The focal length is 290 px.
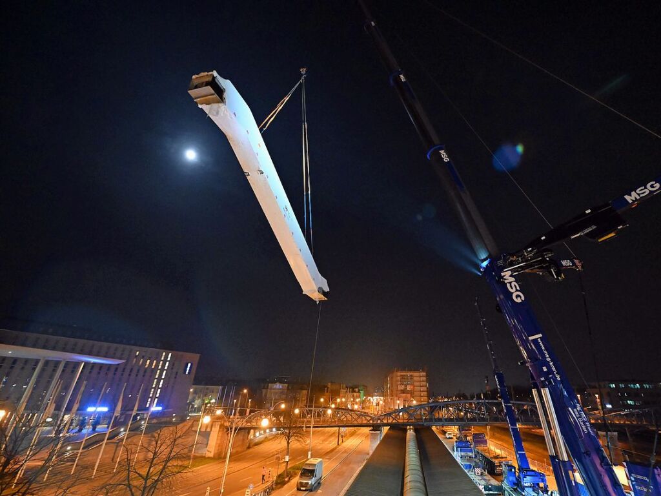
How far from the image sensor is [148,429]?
170 feet

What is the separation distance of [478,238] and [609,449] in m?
9.94

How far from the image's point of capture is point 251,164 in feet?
28.6

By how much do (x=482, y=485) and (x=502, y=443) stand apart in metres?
61.7

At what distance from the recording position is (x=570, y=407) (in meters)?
11.1

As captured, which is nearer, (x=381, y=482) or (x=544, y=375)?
(x=544, y=375)

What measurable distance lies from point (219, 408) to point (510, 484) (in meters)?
43.1

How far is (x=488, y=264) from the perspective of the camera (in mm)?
13930

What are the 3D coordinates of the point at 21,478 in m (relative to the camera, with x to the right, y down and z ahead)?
(-20.48, 15.26, 19.20)

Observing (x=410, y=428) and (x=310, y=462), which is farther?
(x=410, y=428)

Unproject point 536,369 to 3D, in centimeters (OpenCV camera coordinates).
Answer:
(845, 496, 1186)

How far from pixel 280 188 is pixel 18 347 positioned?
38.0 m

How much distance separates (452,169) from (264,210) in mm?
11607

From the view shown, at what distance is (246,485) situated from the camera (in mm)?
29734

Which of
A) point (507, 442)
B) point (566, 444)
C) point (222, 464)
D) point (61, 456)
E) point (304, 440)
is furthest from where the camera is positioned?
point (507, 442)

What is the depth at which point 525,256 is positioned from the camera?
1195 centimetres

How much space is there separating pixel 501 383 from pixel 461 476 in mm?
19528

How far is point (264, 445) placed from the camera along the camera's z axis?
55.8m

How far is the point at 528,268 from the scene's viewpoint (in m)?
12.0

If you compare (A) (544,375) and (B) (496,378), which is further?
(B) (496,378)

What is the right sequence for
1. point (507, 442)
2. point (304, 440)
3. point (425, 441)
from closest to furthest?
point (425, 441) < point (304, 440) < point (507, 442)

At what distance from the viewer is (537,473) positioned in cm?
2489

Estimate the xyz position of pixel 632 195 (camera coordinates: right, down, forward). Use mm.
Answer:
(10762, -1876, 10328)
